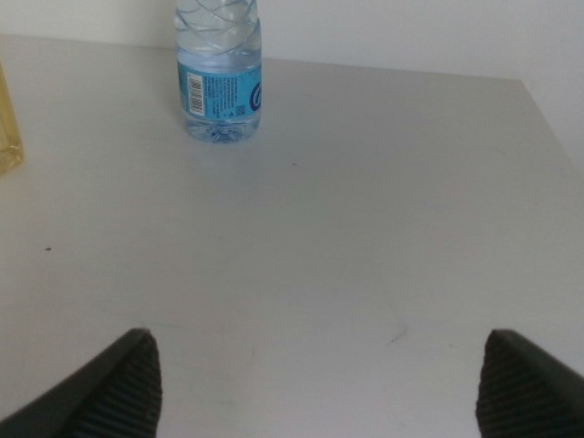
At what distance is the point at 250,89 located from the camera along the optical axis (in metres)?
0.44

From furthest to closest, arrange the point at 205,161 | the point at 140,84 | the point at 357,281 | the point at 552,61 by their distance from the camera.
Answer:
the point at 552,61
the point at 140,84
the point at 205,161
the point at 357,281

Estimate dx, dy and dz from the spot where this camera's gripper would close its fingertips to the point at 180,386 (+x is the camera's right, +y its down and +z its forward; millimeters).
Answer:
(-59, 47, 143)

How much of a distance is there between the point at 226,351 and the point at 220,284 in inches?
2.00

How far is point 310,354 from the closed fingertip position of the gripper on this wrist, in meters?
0.17

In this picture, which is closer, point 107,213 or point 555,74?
point 107,213

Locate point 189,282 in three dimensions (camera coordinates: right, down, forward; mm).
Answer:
(-60, 37, 321)

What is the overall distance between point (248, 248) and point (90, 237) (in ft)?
0.33

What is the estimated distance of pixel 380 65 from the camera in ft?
2.03

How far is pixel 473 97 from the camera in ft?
1.91

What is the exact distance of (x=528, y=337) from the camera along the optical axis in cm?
30.3

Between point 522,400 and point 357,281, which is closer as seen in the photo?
point 522,400

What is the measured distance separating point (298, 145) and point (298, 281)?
172 mm

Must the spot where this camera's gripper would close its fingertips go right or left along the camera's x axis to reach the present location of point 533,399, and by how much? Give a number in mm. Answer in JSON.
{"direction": "right", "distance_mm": 35}

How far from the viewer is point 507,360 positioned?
0.340 ft

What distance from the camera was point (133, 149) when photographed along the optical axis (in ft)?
1.46

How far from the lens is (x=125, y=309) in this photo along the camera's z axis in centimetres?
30.0

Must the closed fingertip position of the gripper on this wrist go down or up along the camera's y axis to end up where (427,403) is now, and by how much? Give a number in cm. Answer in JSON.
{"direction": "down", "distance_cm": 5.5}

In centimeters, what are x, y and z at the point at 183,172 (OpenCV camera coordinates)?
(-8.3, -3.6, 42.1)

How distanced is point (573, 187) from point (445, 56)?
23.4 centimetres

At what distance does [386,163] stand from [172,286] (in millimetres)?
218

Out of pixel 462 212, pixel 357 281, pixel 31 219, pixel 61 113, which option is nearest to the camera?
pixel 357 281

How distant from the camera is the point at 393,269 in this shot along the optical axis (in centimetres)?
34.4

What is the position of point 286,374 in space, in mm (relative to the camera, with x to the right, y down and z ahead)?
(-3, 77, 272)

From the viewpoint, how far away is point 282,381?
268mm

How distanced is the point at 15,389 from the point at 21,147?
22.1 centimetres

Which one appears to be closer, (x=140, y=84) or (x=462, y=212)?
(x=462, y=212)
